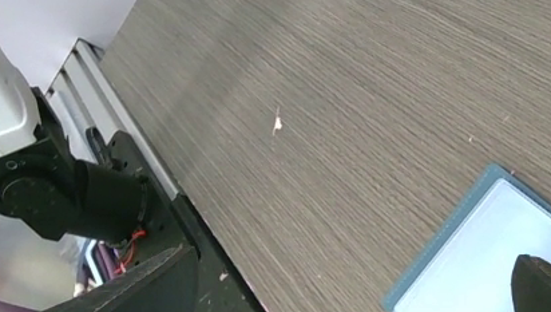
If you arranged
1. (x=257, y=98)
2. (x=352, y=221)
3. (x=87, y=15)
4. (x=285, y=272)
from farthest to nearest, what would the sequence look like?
(x=87, y=15)
(x=257, y=98)
(x=285, y=272)
(x=352, y=221)

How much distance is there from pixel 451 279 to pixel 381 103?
0.136 metres

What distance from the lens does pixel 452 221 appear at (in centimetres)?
30.9

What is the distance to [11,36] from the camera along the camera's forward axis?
28.57 inches

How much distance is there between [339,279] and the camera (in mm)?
359

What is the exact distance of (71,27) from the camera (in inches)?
29.53

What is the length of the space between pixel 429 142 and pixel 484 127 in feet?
0.119

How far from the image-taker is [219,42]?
54.1 cm

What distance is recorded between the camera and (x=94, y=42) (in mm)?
771

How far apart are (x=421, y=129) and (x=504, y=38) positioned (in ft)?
0.235

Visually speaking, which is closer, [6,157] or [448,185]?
[448,185]

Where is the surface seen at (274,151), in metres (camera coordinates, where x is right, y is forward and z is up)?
(0.001, 0.440, 0.003)

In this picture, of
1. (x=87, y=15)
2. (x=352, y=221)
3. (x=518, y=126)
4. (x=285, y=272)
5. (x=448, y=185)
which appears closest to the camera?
(x=518, y=126)

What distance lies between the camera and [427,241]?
1.045 ft

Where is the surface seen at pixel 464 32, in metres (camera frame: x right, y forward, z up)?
(0.117, 0.350, 0.076)

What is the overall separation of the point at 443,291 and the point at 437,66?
144 millimetres

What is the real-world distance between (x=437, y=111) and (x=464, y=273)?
0.351ft

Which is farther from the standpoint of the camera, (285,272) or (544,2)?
(285,272)

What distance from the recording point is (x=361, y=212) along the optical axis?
1.191 feet

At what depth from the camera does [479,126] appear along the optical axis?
321mm

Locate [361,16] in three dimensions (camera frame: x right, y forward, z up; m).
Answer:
(0.063, 0.419, 0.100)

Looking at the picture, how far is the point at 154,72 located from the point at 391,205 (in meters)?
0.340
